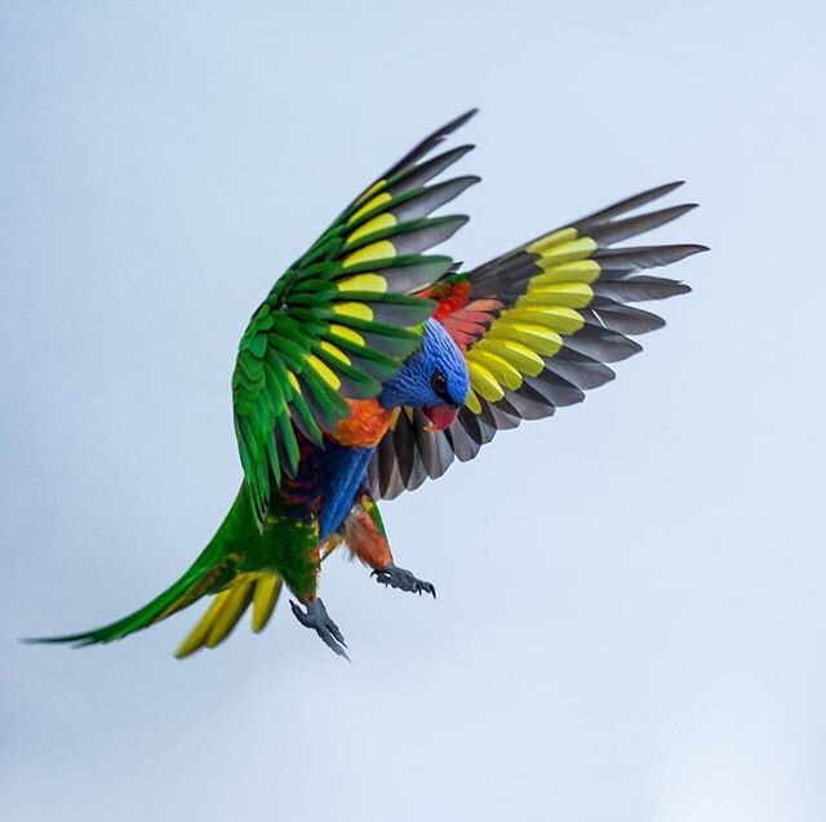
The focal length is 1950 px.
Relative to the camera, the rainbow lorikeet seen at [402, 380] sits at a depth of 892 mm.
